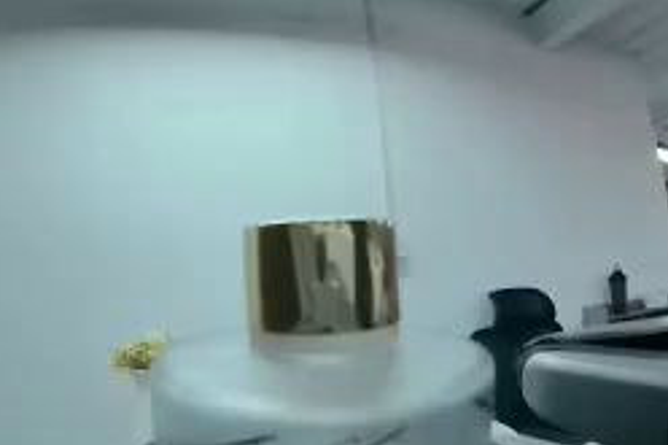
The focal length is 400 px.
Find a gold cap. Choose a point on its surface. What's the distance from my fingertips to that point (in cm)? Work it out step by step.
Where the fingertips would meet: pixel (351, 438), depth ~ 11.0 cm
Gold cap: pixel (313, 279), depth ~ 7.0 cm
Ahead = object depth - fingertip depth = 7.0 - 11.0 = -4.0 cm
Right of the fingertips ~ -1.0 cm
Down from the fingertips ~ -4.9 cm
Distance = sqrt(ahead**2 + right**2 + down**2) = sqrt((-4.0)**2 + (-1.0)**2 + (-4.9)**2) = 6.4 cm
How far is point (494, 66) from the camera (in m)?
1.83
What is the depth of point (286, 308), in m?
0.07
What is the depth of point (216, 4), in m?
1.47
